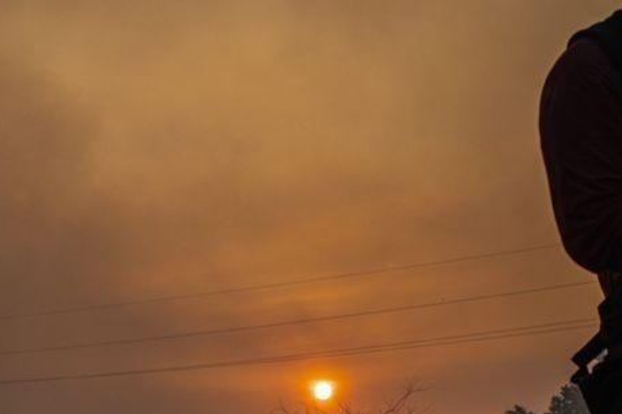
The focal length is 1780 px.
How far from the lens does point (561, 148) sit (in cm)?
329

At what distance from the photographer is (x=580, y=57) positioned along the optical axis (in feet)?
11.0

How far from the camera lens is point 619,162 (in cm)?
324

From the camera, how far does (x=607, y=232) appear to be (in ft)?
10.4

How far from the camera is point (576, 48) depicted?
11.1 feet

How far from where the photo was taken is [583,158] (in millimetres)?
3260

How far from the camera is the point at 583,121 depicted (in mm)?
3273
